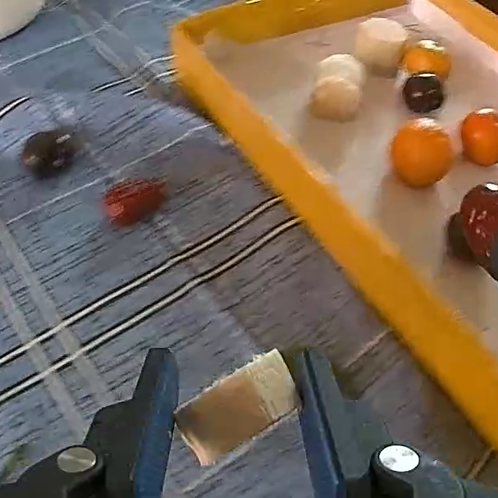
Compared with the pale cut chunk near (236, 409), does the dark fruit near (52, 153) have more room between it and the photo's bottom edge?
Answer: Yes
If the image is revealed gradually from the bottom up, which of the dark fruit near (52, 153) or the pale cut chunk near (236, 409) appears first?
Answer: The pale cut chunk
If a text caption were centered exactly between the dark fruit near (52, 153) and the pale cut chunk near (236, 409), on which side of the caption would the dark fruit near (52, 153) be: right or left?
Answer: Left
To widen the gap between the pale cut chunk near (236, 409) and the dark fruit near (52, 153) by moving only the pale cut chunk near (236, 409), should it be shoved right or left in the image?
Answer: Right
